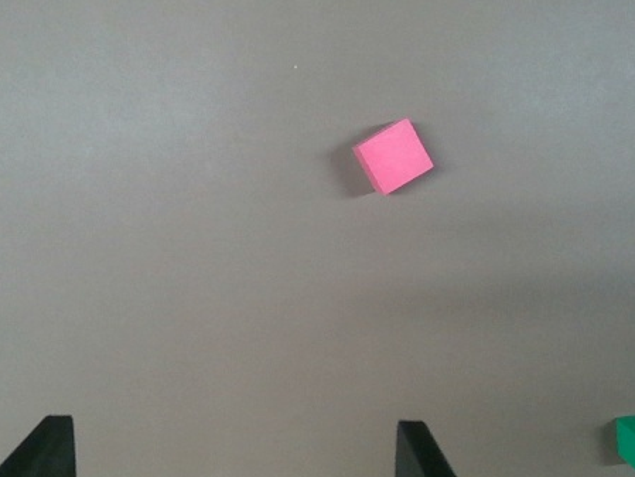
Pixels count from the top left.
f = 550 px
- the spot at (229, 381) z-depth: 67.4 cm
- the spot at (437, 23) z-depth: 62.1 cm
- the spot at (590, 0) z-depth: 62.4 cm
